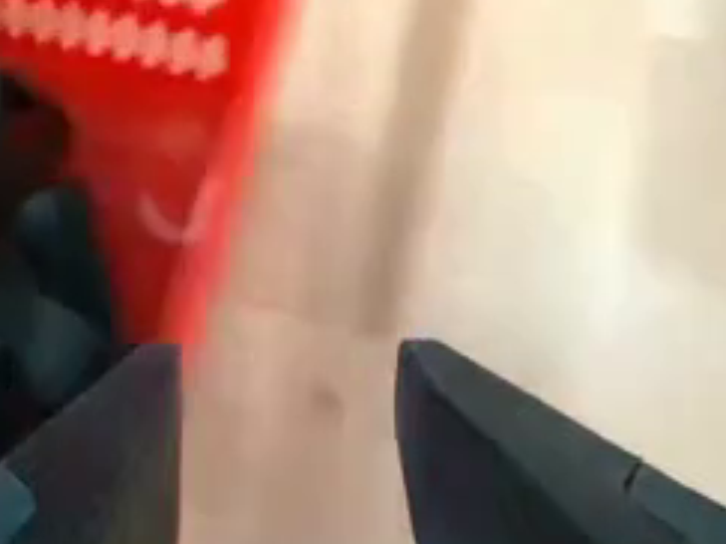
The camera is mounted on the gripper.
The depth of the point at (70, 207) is 191 mm.
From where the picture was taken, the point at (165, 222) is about 218 mm away.
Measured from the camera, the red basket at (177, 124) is 223 mm away.
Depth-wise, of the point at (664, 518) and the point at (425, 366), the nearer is the point at (664, 518).
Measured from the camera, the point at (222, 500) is 206 mm away.
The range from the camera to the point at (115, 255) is 215 mm.
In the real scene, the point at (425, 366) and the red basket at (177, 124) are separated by 140 mm, point to point.
